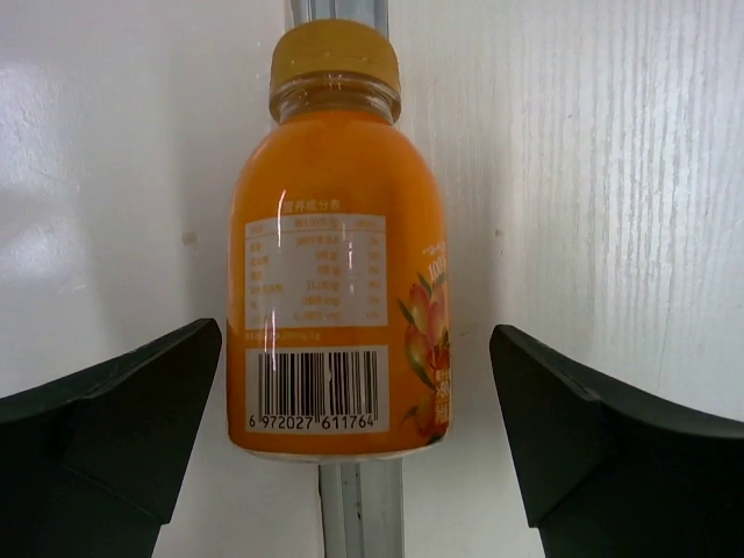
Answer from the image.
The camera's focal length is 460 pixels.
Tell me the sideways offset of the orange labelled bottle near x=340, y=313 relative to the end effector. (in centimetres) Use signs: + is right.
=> -0.1
